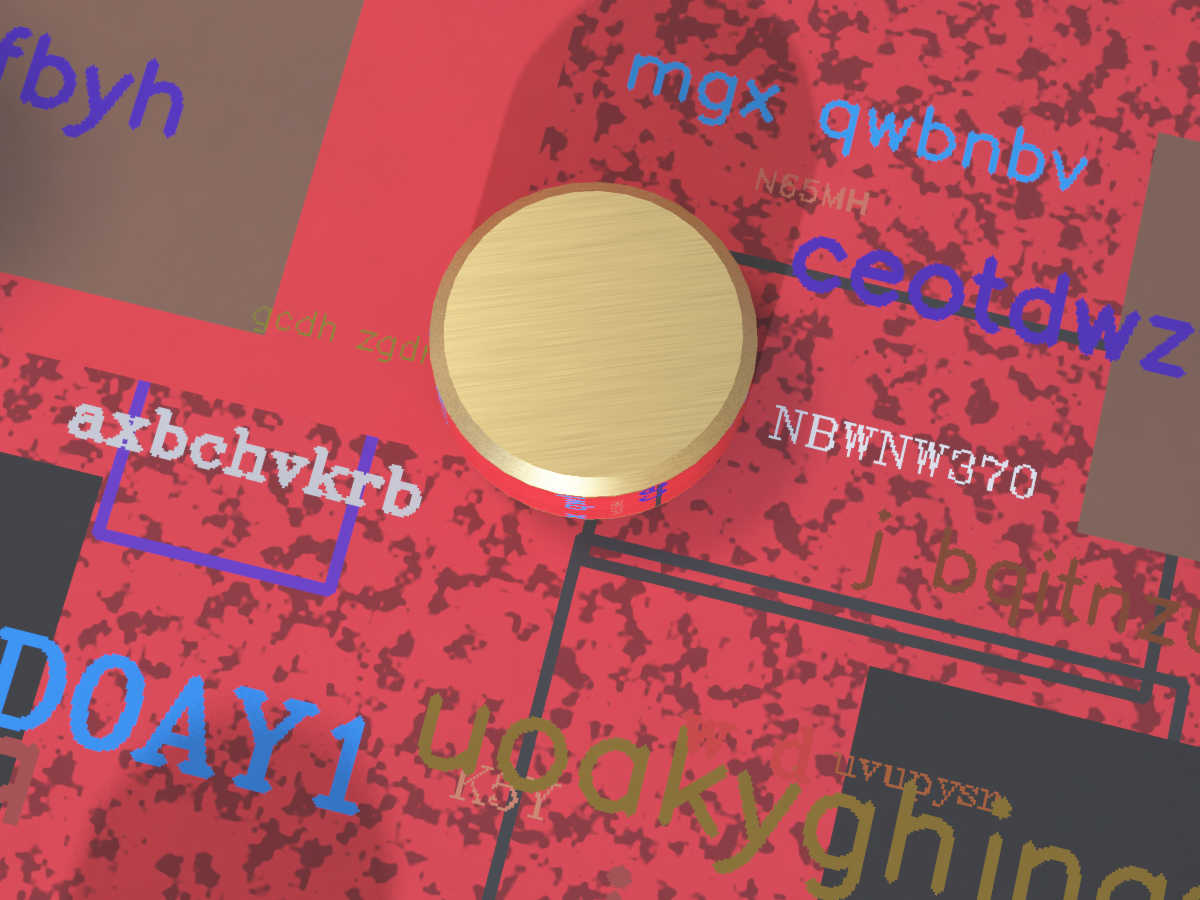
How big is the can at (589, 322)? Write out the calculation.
Physical span ≈ 8.8 cm
Edge pixels: (560, 186), (631, 514)
Apparent span = √((631 - 560)² + (514 - 186)²) = 336 px
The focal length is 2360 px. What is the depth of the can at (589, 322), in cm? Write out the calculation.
Distance from the camera = focal length · physical span / apparent span = 2360 · 8.8 / 336 = 61.8 cm
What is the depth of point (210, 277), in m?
0.647
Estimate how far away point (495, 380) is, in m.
0.603
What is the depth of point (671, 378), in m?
0.603
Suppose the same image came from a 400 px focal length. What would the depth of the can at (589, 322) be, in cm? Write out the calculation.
Distance from the camera = focal length · physical span / apparent span = 400 · 8.8 / 336 = 10.5 cm
